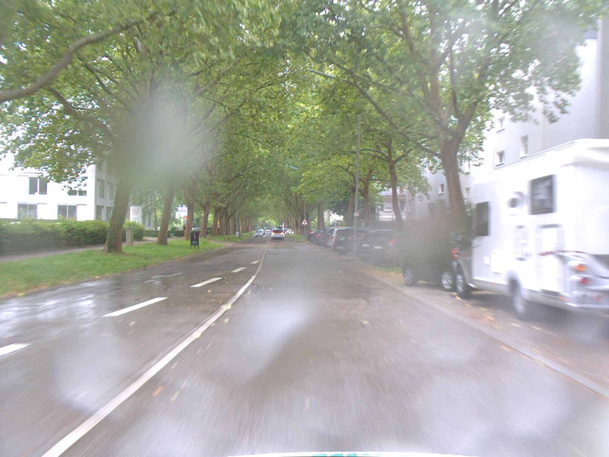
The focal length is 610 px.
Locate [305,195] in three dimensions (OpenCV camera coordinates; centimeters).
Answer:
(16, -339, 6569)

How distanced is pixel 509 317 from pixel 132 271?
18060mm

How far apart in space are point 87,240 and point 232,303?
1300 inches

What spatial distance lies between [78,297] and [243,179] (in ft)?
202

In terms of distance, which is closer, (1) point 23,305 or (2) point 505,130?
(1) point 23,305

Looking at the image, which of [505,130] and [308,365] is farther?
[505,130]

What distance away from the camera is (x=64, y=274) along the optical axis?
2051cm

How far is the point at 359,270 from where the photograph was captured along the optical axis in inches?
960

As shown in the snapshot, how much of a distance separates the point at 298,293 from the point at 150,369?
8.26m

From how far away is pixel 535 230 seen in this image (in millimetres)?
9734

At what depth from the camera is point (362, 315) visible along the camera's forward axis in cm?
1139

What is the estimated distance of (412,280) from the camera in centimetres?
1743

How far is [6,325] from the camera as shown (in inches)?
430

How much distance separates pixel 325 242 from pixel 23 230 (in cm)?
2434

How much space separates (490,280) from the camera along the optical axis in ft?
39.2

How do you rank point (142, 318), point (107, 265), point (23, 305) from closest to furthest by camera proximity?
point (142, 318) → point (23, 305) → point (107, 265)

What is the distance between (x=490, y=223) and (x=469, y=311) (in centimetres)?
176

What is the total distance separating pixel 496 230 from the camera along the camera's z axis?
38.2 ft

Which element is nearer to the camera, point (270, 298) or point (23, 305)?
point (270, 298)

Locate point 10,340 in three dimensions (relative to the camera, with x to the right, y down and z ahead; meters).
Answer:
(-4.30, 1.56, 9.17)

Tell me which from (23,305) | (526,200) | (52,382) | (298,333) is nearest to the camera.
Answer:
(52,382)

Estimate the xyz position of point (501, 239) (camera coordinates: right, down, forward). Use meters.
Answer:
(3.67, 0.19, 11.35)

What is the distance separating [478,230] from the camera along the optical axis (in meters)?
12.8
